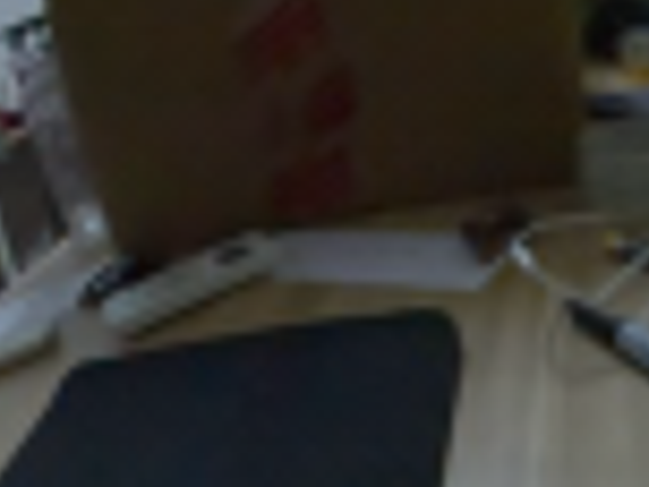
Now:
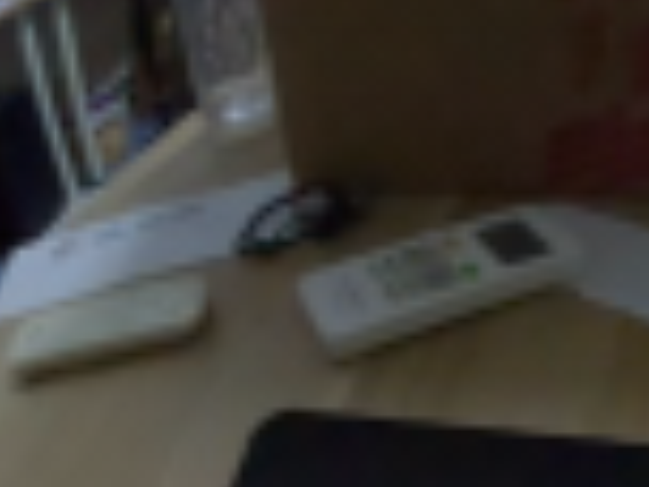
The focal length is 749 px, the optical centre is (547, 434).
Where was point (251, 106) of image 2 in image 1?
[100, 218]
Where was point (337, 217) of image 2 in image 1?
[139, 269]
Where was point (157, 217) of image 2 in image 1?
[36, 296]
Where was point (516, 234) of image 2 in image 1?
[236, 250]
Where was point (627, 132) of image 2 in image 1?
[316, 169]
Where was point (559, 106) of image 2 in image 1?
[267, 163]
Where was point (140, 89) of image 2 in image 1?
hidden
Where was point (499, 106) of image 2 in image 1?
[230, 172]
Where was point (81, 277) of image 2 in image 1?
out of view
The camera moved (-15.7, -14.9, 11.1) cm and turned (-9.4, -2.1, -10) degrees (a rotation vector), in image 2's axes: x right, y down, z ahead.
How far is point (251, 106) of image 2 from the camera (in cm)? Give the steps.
In image 1: (100, 218)
Lens distortion: too large to triangulate
Depth by eye ≈ 49.0 cm
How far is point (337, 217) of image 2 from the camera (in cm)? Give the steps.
In image 1: (139, 269)
Lens distortion: too large to triangulate
Depth by eye ≈ 39.2 cm
